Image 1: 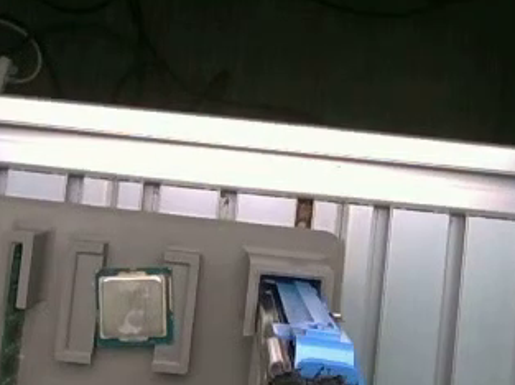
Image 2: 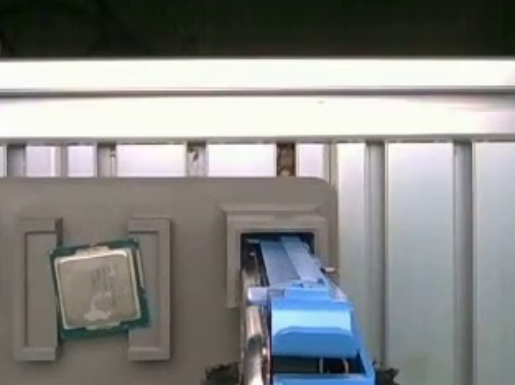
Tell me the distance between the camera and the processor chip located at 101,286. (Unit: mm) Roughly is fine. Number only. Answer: 267
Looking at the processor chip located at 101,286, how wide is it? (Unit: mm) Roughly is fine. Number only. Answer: 35
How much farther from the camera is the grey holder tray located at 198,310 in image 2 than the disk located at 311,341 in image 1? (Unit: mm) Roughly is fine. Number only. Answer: 96
